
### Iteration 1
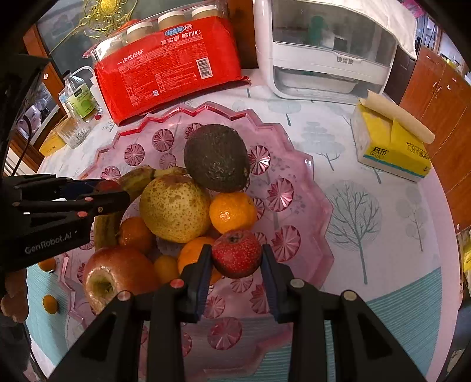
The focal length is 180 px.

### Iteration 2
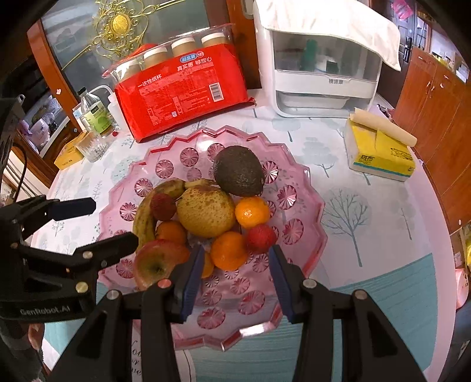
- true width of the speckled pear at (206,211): 6.9 centimeters.

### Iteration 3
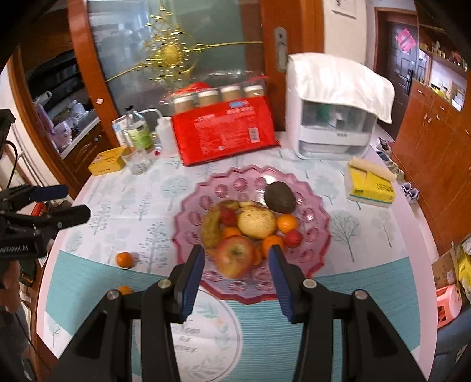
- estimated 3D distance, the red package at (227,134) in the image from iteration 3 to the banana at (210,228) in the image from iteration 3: 27.6 centimeters.
